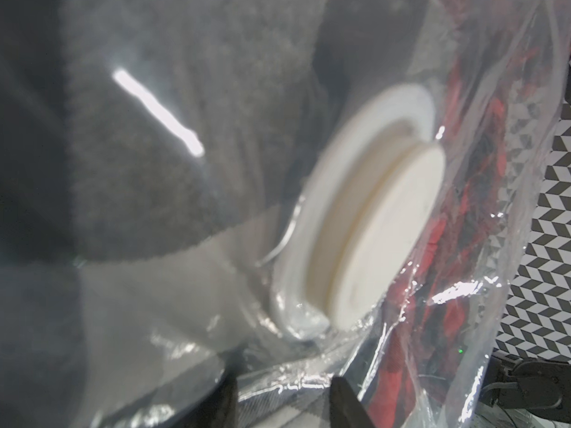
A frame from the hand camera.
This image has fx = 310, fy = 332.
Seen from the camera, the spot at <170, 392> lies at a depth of 8 centimeters.
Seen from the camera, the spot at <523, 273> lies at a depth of 69 centimeters.
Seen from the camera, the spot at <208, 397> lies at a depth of 8 centimeters.
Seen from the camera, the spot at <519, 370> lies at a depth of 43 centimeters.
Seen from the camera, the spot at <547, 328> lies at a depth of 72 centimeters.
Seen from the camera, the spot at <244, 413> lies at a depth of 10 centimeters.
